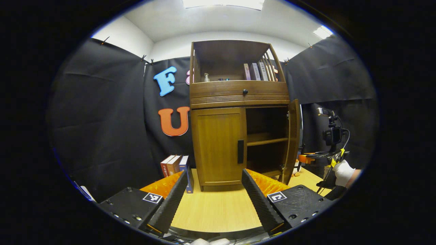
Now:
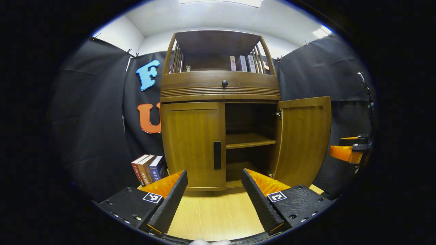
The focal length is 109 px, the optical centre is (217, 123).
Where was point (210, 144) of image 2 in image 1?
[234, 143]
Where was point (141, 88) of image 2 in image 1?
[161, 94]
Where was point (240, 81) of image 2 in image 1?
[256, 89]
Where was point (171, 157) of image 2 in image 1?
[200, 156]
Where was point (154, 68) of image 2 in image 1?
[171, 74]
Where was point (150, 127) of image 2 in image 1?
[171, 130]
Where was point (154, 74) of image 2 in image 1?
[172, 80]
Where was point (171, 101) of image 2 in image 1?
[200, 107]
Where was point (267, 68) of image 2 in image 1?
[276, 71]
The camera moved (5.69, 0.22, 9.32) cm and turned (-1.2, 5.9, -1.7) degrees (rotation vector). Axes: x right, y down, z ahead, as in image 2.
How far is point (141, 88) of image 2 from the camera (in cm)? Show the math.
In image 1: (161, 94)
Lens distortion: too large to triangulate
Depth by eye ~ 78.5 cm
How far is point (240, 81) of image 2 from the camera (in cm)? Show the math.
In image 1: (256, 89)
Lens distortion: too large to triangulate
Depth by eye ~ 42.3 cm
